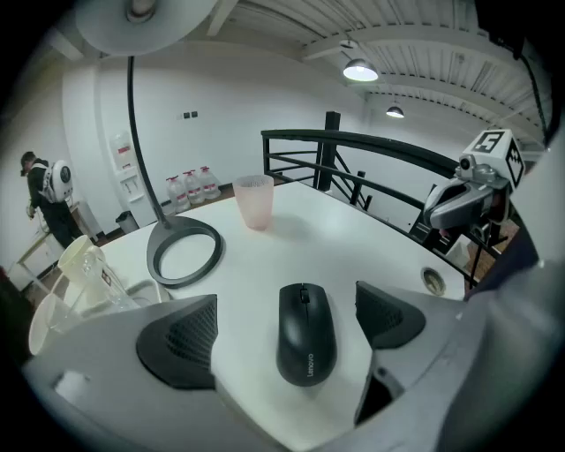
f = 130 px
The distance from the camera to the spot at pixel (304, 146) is 9.1 ft.
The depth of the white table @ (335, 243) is 0.8 ft.
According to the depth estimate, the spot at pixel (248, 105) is 6.0 ft from the camera.
